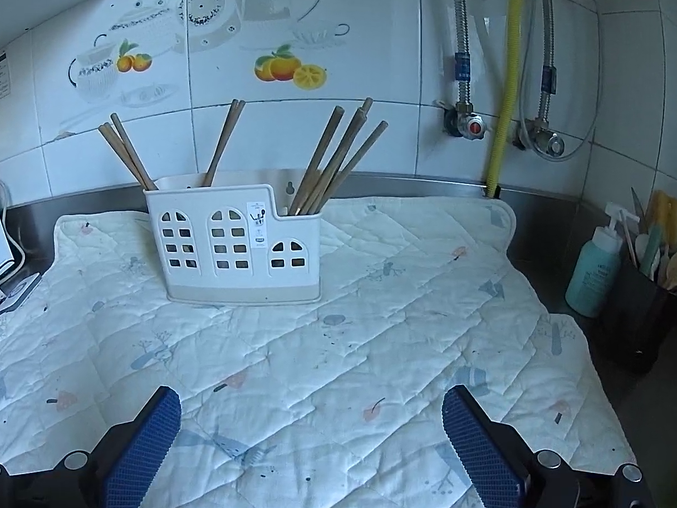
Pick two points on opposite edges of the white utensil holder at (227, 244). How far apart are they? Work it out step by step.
Physical size ≈ 15.4 cm
Opposite edges: (230, 172), (236, 303)
Apparent size = √((236 - 230)² + (303 - 172)²) = 131 px
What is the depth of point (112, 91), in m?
0.41
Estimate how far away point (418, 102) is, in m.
0.41
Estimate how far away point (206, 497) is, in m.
0.20
